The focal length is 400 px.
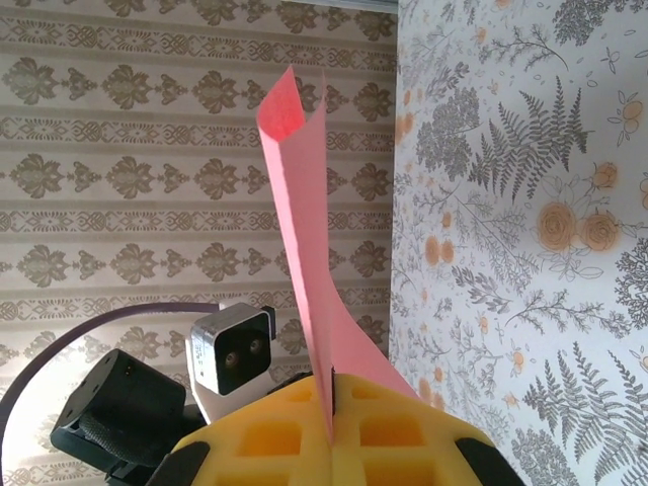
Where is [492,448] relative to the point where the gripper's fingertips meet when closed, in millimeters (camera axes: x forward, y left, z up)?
(-34, -24, 4)

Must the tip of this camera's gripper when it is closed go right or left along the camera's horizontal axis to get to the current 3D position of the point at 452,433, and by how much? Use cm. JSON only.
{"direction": "right", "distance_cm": 1.9}

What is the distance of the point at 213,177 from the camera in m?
0.67

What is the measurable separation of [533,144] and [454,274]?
0.19 m

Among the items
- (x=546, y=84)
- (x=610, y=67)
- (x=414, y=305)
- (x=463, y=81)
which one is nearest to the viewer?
(x=610, y=67)

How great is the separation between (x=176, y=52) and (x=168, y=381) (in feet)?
1.82

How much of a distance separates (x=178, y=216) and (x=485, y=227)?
486mm

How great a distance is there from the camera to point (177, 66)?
2.088 feet

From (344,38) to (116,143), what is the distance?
0.42 metres

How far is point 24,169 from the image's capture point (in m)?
0.61

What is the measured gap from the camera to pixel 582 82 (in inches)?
11.48

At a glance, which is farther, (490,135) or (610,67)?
(490,135)

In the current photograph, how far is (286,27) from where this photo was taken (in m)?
0.66

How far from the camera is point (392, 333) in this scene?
0.68m

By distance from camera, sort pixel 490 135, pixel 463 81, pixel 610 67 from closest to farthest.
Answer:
pixel 610 67 → pixel 490 135 → pixel 463 81

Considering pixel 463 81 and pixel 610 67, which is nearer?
pixel 610 67

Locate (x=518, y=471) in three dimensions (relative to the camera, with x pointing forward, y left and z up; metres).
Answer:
(0.369, -0.181, -0.216)

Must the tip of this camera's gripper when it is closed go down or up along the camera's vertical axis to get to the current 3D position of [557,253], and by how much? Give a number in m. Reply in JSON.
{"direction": "up", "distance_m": 0.027}

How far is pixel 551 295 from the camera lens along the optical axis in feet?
1.07

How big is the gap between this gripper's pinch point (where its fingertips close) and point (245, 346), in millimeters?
147

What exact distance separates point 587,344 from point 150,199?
62.3 centimetres

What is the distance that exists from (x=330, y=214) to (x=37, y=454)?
2.122ft

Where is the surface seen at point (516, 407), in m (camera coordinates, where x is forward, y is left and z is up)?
(0.370, -0.179, -0.156)

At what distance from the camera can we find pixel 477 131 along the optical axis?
16.76 inches

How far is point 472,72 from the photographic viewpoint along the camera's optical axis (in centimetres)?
43.2

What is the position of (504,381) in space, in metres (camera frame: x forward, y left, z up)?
(0.388, -0.175, -0.137)
